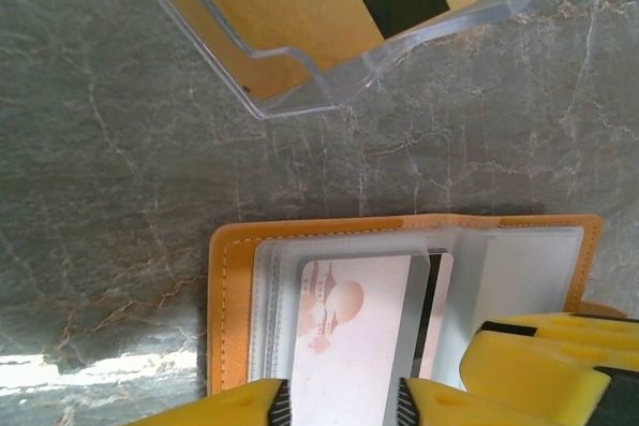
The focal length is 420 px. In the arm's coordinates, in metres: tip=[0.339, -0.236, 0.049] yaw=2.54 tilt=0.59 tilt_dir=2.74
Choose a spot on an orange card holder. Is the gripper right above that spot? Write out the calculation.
Orange card holder: pixel (227, 306)
Where the gripper would land: (291, 343)
Error right in the picture: about -0.014 m
Error up in the picture: about 0.013 m
Picture right, in the arm's axes = (cos(yaw), sin(yaw)) = (cos(2.54), sin(2.54)) = (-0.824, 0.566)
Picture up, in the arm's axes = (-sin(yaw), cos(yaw)) = (-0.566, -0.824)
Move = error right * picture right + error up * picture up = -0.014 * (-0.824, 0.566) + 0.013 * (-0.566, -0.824) = (0.004, -0.019) m
Goal = tip + move = (0.339, -0.236) + (0.004, -0.019) = (0.343, -0.255) m
Distance to move = sqrt(0.004^2 + (-0.019)^2) = 0.019 m
Lined up (within 0.02 m)? 0.019 < 0.02, so yes
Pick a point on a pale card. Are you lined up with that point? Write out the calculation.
Pale card: pixel (348, 349)
Where the gripper would land: (291, 343)
Error right in the picture: about 0.019 m
Error up in the picture: about -0.008 m
Picture right, in the arm's axes = (cos(yaw), sin(yaw)) = (cos(2.54), sin(2.54)) = (-0.824, 0.566)
Picture up, in the arm's axes = (-sin(yaw), cos(yaw)) = (-0.566, -0.824)
Move = error right * picture right + error up * picture up = 0.019 * (-0.824, 0.566) + (-0.008) * (-0.566, -0.824) = (-0.011, 0.017) m
Goal = tip + move = (0.339, -0.236) + (-0.011, 0.017) = (0.328, -0.219) m
Distance to move = sqrt((-0.011)^2 + 0.017^2) = 0.02025 m
Lined up (within 0.02 m)? 0.02025 >= 0.02, so no
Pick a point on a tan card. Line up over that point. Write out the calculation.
Tan card: pixel (312, 15)
Where the gripper would land: (291, 343)
Error right in the picture: about 0.000 m
Error up in the picture: about 0.076 m
Picture right, in the arm's axes = (cos(yaw), sin(yaw)) = (cos(2.54), sin(2.54)) = (-0.824, 0.566)
Picture up, in the arm's axes = (-sin(yaw), cos(yaw)) = (-0.566, -0.824)
Move = error right * picture right + error up * picture up = 0.000 * (-0.824, 0.566) + 0.076 * (-0.566, -0.824) = (-0.043, -0.063) m
Goal = tip + move = (0.339, -0.236) + (-0.043, -0.063) = (0.296, -0.299) m
Distance to move = sqrt((-0.043)^2 + (-0.063)^2) = 0.076 m
Lined up before the move (within 0.02 m)? 0.076 >= 0.02, so no
